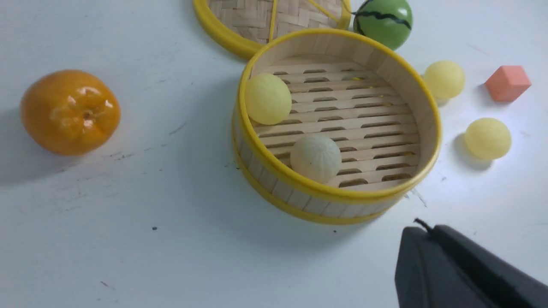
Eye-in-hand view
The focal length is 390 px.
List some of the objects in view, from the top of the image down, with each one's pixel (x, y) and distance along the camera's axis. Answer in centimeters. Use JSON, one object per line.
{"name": "green watermelon", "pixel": [388, 22], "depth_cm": 48.4}
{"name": "woven bamboo steamer lid", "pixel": [242, 27], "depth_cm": 49.3}
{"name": "pale yellow round food", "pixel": [445, 79], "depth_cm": 49.8}
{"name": "orange block", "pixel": [507, 83], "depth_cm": 52.3}
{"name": "bamboo steamer basket", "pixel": [348, 87], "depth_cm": 47.2}
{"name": "pale yellow round food", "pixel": [268, 100], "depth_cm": 39.4}
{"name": "orange pumpkin", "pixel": [71, 112], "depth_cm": 33.7}
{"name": "pale yellow round food", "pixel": [489, 139], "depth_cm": 46.6}
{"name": "white round dumpling", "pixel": [317, 158], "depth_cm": 37.0}

